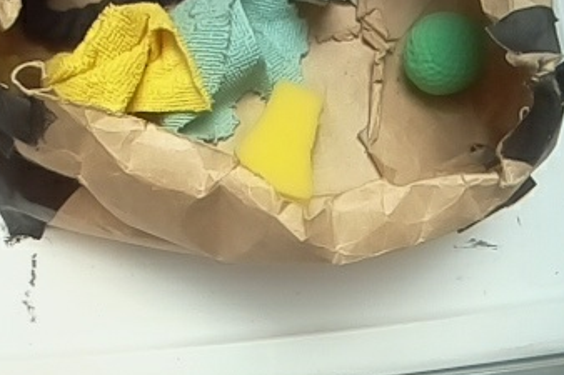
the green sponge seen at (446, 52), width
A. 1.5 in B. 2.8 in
A.
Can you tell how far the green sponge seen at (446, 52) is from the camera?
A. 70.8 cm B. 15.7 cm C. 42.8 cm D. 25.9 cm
D.
